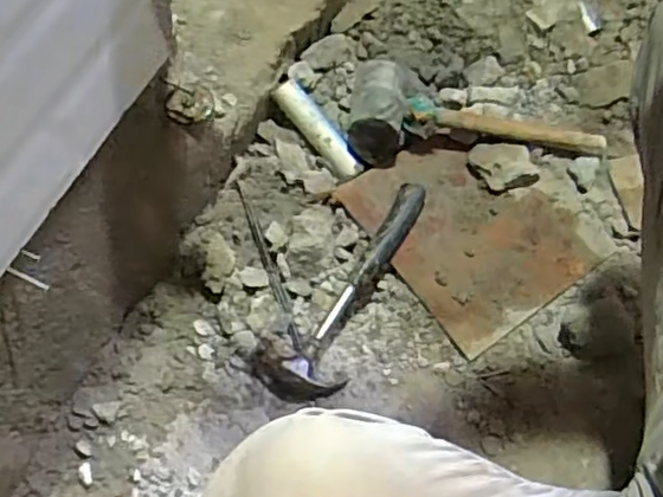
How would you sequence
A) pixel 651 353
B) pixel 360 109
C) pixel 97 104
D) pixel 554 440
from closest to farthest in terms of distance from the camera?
pixel 97 104 < pixel 651 353 < pixel 554 440 < pixel 360 109

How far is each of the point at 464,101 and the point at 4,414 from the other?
24.02 inches

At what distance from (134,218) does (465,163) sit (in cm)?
40.2

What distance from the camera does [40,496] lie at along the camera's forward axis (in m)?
0.66

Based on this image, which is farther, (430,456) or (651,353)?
(651,353)

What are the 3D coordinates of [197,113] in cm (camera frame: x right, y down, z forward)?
(-11.6, -11.7, 59.7)

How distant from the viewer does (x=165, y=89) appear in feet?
1.95

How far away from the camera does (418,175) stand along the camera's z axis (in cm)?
81.5

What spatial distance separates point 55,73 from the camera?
16.97 inches

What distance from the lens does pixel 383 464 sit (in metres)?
0.28

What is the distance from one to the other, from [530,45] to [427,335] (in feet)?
1.36

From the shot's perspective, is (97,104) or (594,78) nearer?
(97,104)

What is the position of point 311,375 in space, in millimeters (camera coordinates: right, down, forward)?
(-20, 129, 699)

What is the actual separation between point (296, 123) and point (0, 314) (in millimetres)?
419

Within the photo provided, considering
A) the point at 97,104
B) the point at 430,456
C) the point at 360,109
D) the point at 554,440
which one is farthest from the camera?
the point at 360,109

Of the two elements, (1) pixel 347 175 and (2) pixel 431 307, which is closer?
(2) pixel 431 307

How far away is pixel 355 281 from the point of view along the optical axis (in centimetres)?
73.4

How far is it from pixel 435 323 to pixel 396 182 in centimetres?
17.4

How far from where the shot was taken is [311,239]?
2.439 ft

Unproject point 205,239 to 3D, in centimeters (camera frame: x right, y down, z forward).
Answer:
(-13.9, -1.0, 76.1)

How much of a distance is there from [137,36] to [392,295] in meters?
0.40

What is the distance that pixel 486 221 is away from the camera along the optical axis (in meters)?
0.80

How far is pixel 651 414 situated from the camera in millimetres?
516
